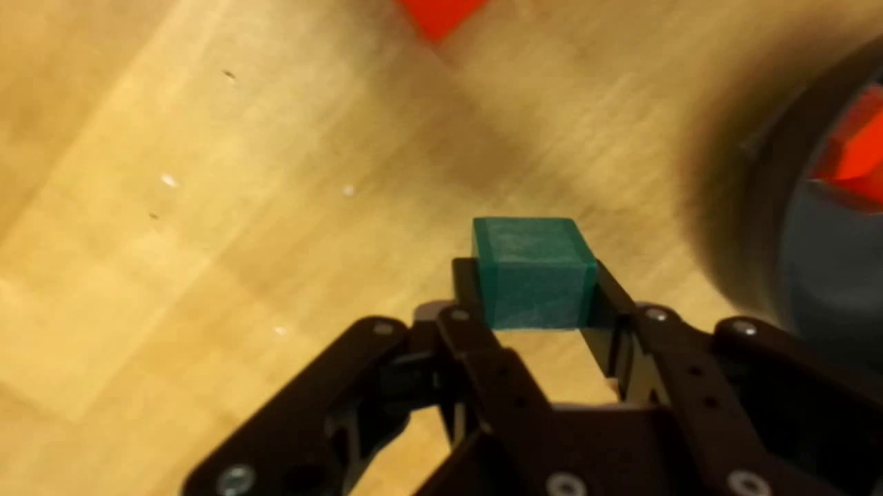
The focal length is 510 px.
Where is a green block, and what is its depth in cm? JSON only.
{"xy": [530, 241], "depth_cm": 16.1}
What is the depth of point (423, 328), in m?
0.127
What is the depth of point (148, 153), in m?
0.228
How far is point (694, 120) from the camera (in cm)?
23.7
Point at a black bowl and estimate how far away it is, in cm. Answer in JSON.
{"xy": [831, 261], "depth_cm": 25.9}
